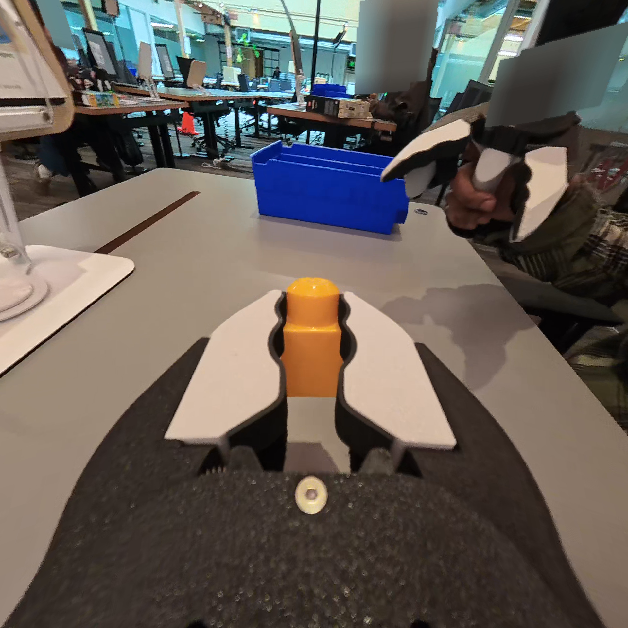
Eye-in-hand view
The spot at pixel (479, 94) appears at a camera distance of 1437 millimetres.
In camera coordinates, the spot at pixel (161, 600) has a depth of 38 millimetres.
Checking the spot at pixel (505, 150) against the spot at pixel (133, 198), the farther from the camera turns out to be the spot at pixel (133, 198).
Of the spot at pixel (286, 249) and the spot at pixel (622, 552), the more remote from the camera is the spot at pixel (286, 249).
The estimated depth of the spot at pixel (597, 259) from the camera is 333 millimetres.
